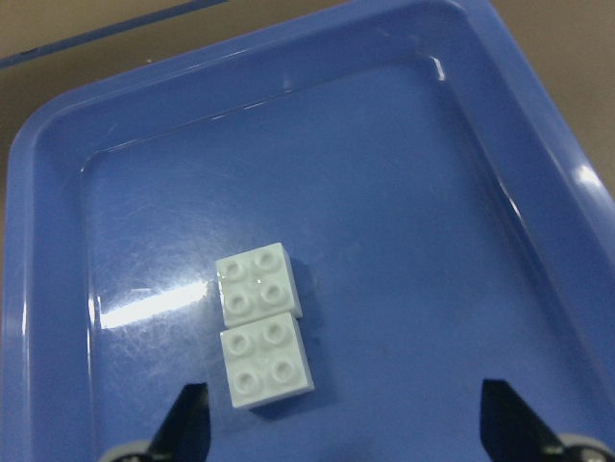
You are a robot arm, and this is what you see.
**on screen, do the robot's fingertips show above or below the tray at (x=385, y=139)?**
below

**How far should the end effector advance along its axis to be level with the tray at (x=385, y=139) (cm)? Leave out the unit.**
9.3

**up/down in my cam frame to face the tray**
up

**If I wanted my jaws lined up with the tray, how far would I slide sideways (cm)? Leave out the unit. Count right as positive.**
2.9

